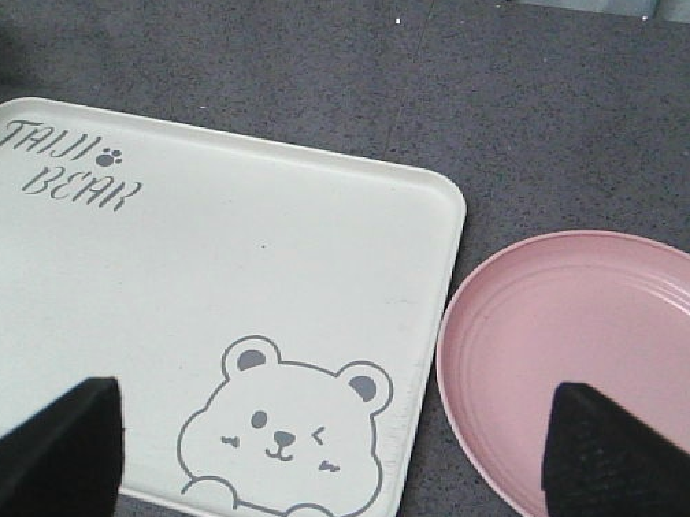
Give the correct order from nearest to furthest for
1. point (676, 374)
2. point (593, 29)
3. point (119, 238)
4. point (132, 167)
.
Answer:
1. point (676, 374)
2. point (119, 238)
3. point (132, 167)
4. point (593, 29)

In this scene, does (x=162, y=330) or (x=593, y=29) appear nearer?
(x=162, y=330)

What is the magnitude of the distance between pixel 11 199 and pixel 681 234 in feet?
1.537

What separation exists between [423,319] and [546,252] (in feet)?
0.292

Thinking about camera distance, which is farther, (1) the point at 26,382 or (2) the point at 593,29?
(2) the point at 593,29

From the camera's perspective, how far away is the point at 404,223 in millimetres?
467

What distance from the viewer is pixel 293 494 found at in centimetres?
36.0

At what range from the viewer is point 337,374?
402 mm

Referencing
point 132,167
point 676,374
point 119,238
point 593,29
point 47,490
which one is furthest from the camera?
point 593,29

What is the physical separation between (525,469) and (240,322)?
0.188 m

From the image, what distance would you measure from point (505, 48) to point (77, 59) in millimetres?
373

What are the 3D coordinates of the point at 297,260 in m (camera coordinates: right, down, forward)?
(-0.031, 0.001, 0.452)

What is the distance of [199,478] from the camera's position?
367 mm

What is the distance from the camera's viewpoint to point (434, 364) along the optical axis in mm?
402

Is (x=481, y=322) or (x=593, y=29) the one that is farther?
(x=593, y=29)

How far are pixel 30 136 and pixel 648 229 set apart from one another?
18.12 inches

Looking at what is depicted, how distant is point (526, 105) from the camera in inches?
21.59

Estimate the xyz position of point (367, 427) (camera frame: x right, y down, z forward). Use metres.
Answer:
(0.013, 0.095, 0.381)

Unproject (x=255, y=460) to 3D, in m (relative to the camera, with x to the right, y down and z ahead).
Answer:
(-0.049, 0.111, 0.372)

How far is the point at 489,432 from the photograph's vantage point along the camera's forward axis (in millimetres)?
372

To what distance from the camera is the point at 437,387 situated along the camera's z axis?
39.6 centimetres

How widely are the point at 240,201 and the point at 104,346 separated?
5.39 inches

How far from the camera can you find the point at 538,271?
1.400 feet
